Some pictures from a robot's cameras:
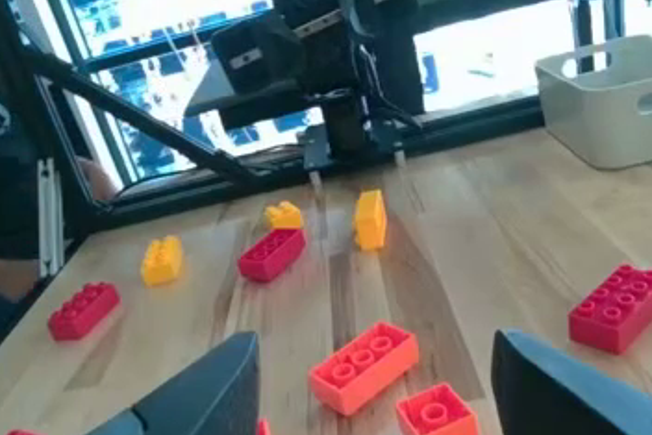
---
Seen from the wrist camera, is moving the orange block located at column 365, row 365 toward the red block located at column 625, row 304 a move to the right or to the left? right
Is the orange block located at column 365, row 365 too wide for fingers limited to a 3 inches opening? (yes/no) no
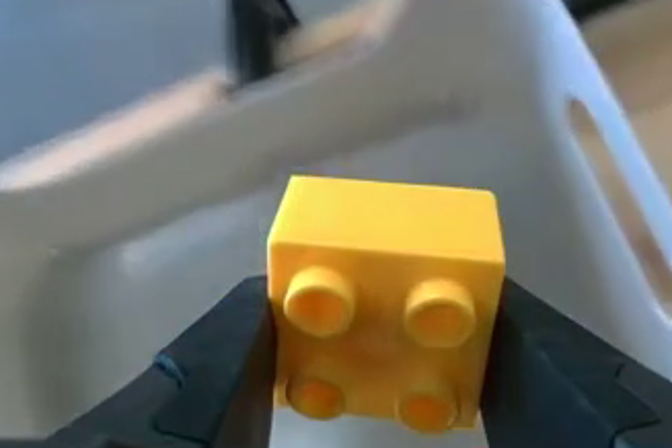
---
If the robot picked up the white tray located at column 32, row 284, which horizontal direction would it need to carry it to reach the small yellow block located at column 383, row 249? right
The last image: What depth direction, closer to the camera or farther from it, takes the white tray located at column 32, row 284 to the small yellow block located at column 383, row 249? closer
